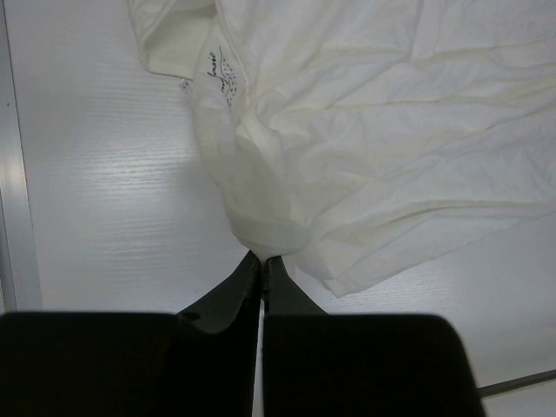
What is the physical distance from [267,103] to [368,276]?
20.4 cm

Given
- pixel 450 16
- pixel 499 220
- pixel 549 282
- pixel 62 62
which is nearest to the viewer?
pixel 62 62

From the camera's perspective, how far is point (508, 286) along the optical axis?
414mm

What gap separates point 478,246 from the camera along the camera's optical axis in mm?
395

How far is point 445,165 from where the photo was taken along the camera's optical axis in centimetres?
36.9

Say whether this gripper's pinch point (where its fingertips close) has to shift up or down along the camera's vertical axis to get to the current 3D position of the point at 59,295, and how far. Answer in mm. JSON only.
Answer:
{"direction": "down", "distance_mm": 55}

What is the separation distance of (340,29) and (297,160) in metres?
0.131

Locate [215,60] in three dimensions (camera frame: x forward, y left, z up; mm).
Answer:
(266, 50, 119)

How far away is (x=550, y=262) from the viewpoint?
0.428m

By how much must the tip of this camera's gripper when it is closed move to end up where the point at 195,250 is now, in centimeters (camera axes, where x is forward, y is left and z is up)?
(16.3, 7.0, -1.9)

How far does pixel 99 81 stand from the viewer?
27.8 cm

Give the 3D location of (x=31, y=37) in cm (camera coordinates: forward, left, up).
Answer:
(26.3, 19.2, 13.6)

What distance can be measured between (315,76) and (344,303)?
230 millimetres

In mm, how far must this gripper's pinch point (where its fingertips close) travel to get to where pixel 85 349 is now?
118

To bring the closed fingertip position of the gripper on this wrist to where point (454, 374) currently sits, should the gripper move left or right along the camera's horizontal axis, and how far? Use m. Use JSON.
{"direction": "right", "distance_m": 0.022}

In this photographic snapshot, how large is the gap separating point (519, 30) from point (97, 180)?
0.466 meters

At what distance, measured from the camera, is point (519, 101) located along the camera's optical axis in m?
0.386

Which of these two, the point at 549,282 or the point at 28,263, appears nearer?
the point at 28,263

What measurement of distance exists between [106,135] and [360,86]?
0.782 ft

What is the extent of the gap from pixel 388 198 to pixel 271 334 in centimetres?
34.4

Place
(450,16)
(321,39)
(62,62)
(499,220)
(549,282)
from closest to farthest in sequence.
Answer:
(62,62) < (321,39) < (450,16) < (499,220) < (549,282)

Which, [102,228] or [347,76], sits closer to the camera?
[102,228]

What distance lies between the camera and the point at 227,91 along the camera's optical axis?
0.265 meters

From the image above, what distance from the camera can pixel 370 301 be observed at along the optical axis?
14.40 inches

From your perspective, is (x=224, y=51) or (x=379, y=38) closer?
(x=224, y=51)

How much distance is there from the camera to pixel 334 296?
1.161 feet

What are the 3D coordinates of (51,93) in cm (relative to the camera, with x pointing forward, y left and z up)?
(27.0, 18.1, 9.5)
